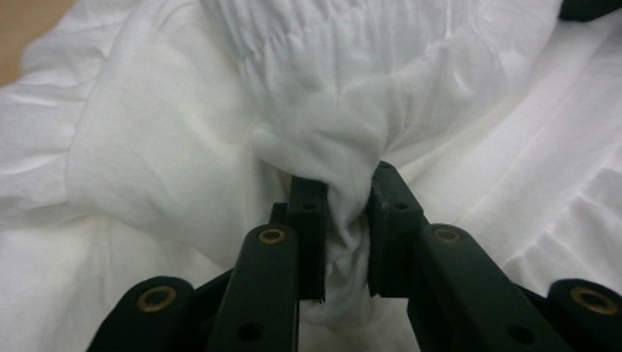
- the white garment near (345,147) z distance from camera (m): 0.093
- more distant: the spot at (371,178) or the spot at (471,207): spot at (471,207)
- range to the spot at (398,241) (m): 0.078
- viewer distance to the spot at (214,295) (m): 0.066
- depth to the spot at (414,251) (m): 0.074
